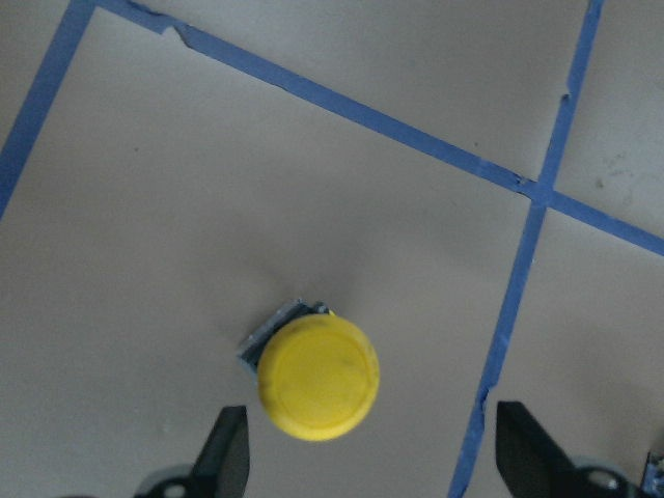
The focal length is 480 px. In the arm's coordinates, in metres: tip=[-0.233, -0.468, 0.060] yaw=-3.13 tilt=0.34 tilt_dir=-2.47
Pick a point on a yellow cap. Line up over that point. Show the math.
Yellow cap: pixel (319, 374)
Going straight down, the gripper lands at: (318, 386)
Offset right in the picture ≈ -0.018 m
Offset up in the picture ≈ 0.018 m
Picture right, in the arm's axes = (cos(yaw), sin(yaw)) = (cos(-3.13), sin(-3.13)) = (-1.000, -0.012)
Picture up, in the arm's axes = (-sin(yaw), cos(yaw)) = (0.012, -1.000)
Move = offset right × picture right + offset up × picture up = -0.018 × (-1.000, -0.012) + 0.018 × (0.012, -1.000) = (0.018, -0.018) m
Target = tip + move = (-0.233, -0.468) + (0.018, -0.018) = (-0.215, -0.486) m
Length of the move = √(0.018² + (-0.018)²) = 0.025 m
Lined up already (within 0.02 m)? 0.025 ≥ 0.02, so no
